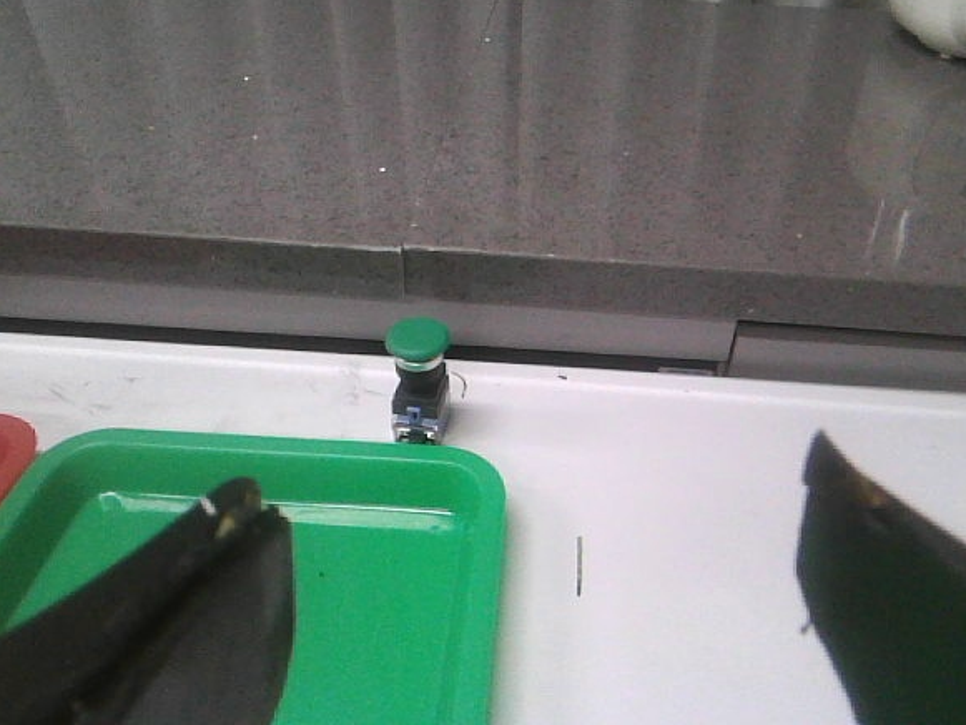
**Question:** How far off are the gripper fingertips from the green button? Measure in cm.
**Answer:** 37.3 centimeters

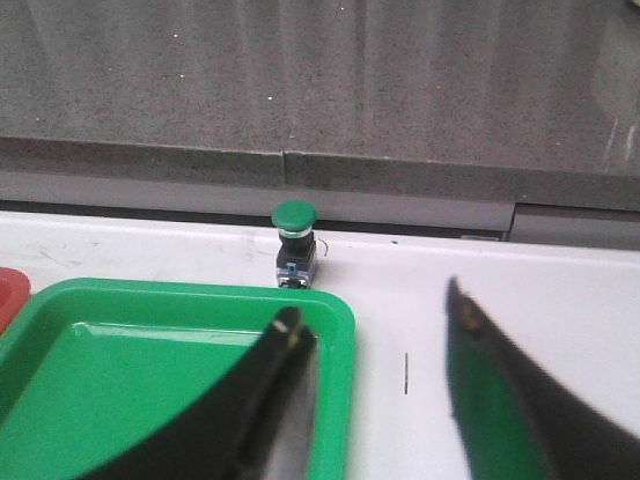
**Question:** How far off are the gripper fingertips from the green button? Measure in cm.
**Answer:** 37.2 centimeters

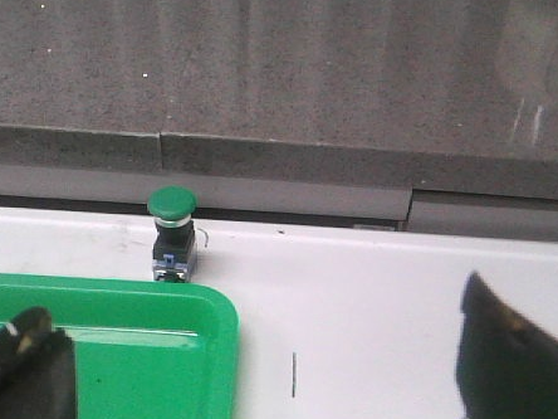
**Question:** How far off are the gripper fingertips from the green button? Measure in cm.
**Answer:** 37.1 centimeters

